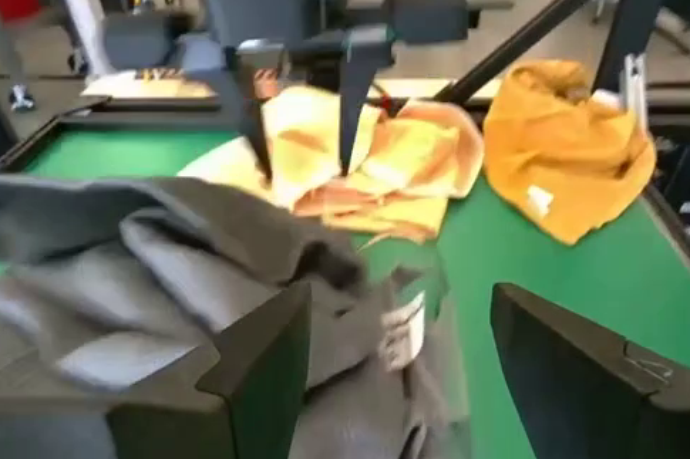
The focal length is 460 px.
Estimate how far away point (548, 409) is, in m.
0.081
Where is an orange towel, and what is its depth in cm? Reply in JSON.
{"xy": [571, 158], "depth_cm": 49.8}
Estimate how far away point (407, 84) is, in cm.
69.4
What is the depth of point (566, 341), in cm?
7.4
